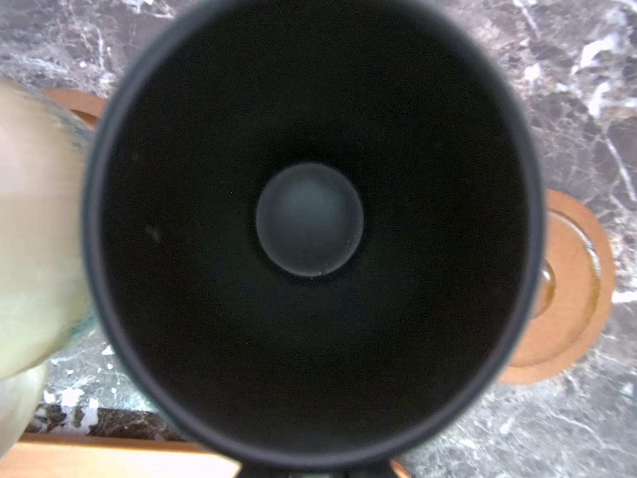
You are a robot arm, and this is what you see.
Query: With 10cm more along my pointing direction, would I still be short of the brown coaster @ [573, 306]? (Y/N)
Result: N
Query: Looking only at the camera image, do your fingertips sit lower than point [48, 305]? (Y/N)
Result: Y
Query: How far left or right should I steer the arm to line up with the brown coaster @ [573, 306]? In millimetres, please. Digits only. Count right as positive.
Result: 156
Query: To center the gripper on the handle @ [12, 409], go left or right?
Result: left
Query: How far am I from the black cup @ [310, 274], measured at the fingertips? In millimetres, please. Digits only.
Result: 62
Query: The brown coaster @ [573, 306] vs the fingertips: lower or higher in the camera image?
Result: higher
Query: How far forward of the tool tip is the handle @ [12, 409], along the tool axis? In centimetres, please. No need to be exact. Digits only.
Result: 1
